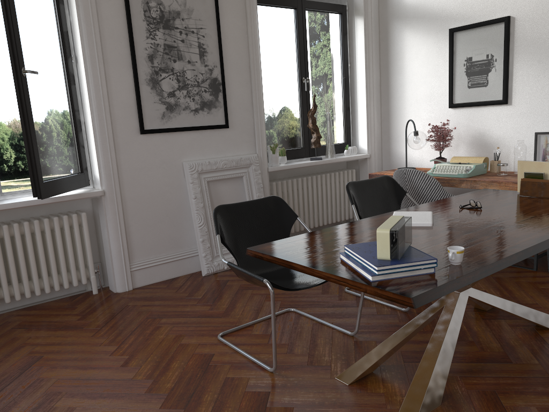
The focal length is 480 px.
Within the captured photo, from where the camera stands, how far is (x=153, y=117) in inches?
163

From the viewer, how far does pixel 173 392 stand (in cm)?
251

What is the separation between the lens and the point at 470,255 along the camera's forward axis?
2.03m

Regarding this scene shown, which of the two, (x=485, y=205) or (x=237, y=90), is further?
(x=237, y=90)

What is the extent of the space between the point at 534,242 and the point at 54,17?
3.71 metres

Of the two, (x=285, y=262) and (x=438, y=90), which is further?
(x=438, y=90)

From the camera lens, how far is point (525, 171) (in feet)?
10.9

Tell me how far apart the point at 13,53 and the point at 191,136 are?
5.22 feet

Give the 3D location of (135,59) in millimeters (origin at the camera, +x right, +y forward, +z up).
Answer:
(-1158, 3972, 1312)

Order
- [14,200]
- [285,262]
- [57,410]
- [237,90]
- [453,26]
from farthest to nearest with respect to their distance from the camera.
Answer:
[453,26], [237,90], [14,200], [57,410], [285,262]

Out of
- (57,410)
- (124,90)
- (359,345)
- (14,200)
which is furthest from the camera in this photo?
(124,90)

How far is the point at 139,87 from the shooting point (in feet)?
13.2

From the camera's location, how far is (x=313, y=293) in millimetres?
3809

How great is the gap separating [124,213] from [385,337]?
241 cm

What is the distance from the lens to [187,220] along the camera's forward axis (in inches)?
176

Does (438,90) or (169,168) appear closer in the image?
(169,168)

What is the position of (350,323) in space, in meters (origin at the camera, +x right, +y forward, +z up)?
(0.52, 3.21, -0.72)

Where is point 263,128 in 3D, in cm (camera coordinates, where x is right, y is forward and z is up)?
(-11, 484, 89)

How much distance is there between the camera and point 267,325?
3.26 meters

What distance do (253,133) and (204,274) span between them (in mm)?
1496

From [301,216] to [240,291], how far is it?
173 cm

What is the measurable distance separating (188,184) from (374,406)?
8.94 ft

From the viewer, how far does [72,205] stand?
4195 mm
